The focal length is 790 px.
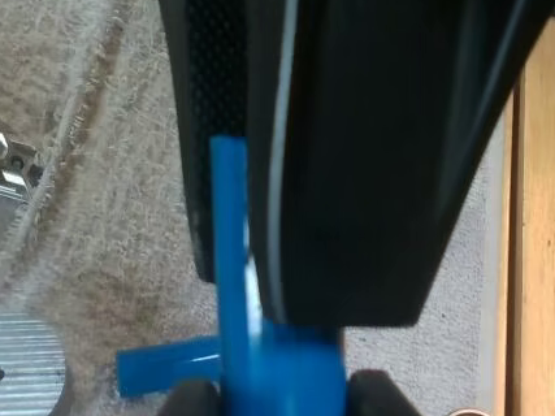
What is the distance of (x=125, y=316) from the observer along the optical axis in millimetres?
315

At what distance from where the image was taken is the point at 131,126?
35.4 cm

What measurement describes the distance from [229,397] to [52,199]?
0.264 metres

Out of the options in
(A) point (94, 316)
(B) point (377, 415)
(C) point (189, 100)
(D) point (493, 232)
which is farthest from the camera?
(D) point (493, 232)

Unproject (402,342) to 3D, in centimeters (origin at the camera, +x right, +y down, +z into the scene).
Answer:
(5.1, 5.5, 32.7)

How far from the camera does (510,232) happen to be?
1.163 ft

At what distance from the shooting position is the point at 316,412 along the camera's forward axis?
0.081m

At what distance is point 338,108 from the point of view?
79 millimetres

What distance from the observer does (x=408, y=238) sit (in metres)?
0.087

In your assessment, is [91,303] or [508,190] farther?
[508,190]

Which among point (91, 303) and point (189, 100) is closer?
point (189, 100)

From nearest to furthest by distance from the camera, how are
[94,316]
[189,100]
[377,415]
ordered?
[377,415], [189,100], [94,316]

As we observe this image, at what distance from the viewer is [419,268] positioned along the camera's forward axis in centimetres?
9.0

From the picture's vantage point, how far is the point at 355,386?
8.6 centimetres

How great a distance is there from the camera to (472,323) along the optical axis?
1.096ft

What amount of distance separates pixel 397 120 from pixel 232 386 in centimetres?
3.3

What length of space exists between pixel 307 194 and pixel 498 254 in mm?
285

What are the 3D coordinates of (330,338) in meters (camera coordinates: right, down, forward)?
(0.006, 0.014, 0.083)

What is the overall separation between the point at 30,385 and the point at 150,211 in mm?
94

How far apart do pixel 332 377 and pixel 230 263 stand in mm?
16

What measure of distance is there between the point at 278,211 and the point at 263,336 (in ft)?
0.045

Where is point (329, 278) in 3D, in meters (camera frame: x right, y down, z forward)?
(0.005, 0.007, 0.084)

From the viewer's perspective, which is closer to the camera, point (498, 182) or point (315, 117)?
point (315, 117)
